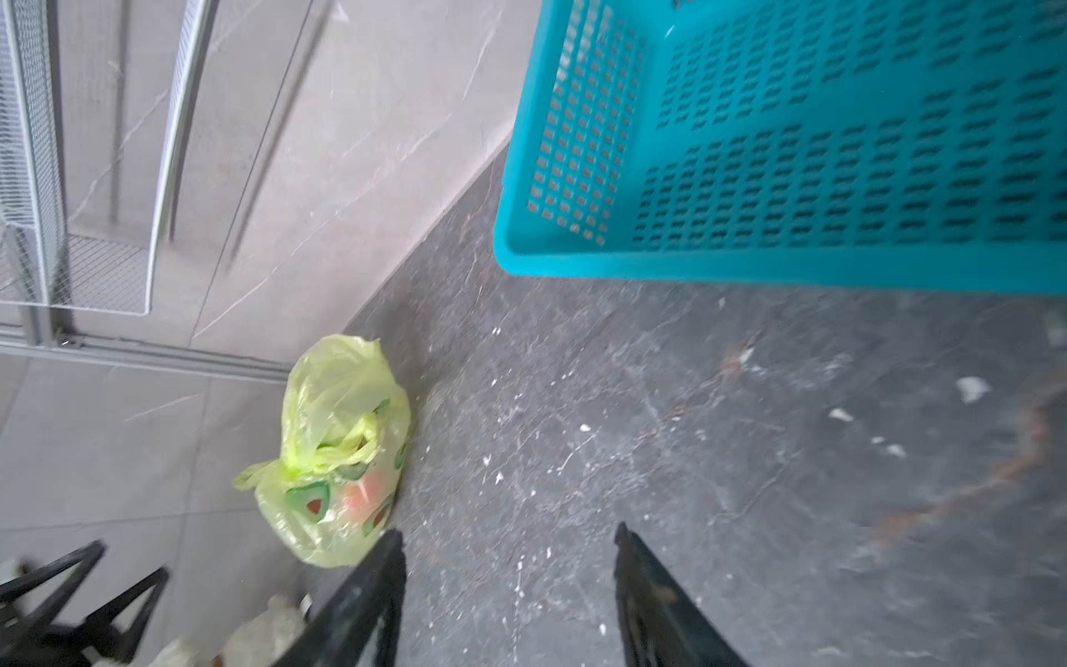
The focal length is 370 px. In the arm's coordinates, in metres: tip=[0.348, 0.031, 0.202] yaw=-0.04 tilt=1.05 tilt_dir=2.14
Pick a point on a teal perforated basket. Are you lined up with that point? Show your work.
Teal perforated basket: at (807, 144)
Where the gripper would land if it went straight down: (742, 506)
Offset right in the picture ≈ 0.072 m
Offset up in the picture ≈ 0.195 m
Picture right, in the arm's axes = (cos(yaw), sin(yaw)) = (cos(-0.04), sin(-0.04)) = (0.999, -0.040)
Picture up, in the arm's axes = (-sin(yaw), cos(yaw)) = (0.040, 0.999)
Move = offset right * picture right + offset up * picture up = 0.072 * (0.999, -0.040) + 0.195 * (0.040, 0.999) = (0.080, 0.192) m
Goal = tip + move = (0.348, 0.031) + (0.080, 0.192) = (0.428, 0.223) m
Distance to move = sqrt(0.080^2 + 0.192^2) = 0.208 m
Lined up (within 0.02 m)? 0.208 >= 0.02, so no
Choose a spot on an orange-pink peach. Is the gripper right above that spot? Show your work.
Orange-pink peach: at (364, 490)
Where the gripper would land if it went straight down: (742, 506)
Offset right in the picture ≈ -0.382 m
Offset up in the picture ≈ -0.003 m
Picture right, in the arm's axes = (cos(yaw), sin(yaw)) = (cos(-0.04), sin(-0.04)) = (0.999, -0.040)
Picture up, in the arm's axes = (-sin(yaw), cos(yaw)) = (0.040, 0.999)
Move = offset right * picture right + offset up * picture up = -0.382 * (0.999, -0.040) + (-0.003) * (0.040, 0.999) = (-0.382, 0.012) m
Goal = tip + move = (0.348, 0.031) + (-0.382, 0.012) = (-0.034, 0.043) m
Distance to move = sqrt((-0.382)^2 + 0.012^2) = 0.382 m
Lined up (within 0.02 m)? 0.382 >= 0.02, so no
